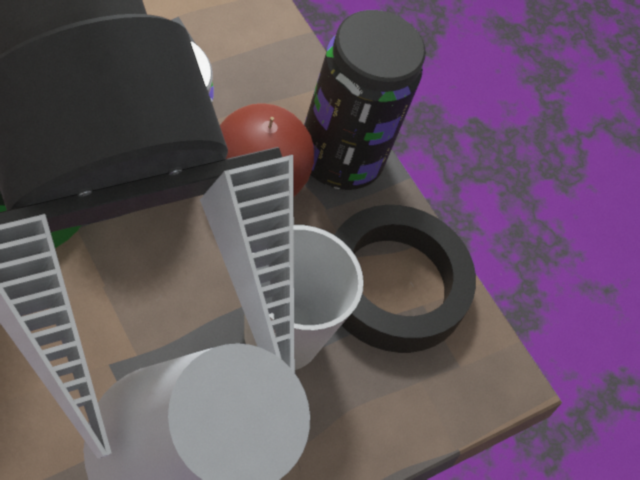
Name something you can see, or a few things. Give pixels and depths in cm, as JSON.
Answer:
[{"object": "jar", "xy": [363, 97], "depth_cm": 81.8}]

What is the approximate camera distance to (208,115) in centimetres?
42.8

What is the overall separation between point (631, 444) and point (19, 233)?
4.593ft

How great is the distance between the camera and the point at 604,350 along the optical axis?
174.7cm

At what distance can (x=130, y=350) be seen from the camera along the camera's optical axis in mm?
814

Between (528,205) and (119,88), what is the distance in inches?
59.30

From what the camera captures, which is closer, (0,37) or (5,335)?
(0,37)

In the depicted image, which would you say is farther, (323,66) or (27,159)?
(323,66)

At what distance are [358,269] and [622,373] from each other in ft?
3.45

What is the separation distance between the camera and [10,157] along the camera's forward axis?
16.20 inches

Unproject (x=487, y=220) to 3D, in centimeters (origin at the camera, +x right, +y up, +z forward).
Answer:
(25.5, 3.0, 182.8)

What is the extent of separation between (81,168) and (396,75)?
17.28 inches

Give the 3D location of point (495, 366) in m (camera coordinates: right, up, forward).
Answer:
(0.126, -0.091, 0.864)

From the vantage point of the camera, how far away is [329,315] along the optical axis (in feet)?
2.70

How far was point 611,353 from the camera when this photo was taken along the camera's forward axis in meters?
1.75

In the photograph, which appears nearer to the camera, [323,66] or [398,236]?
[323,66]

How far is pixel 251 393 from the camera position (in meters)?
0.38

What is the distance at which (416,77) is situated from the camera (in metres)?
0.82
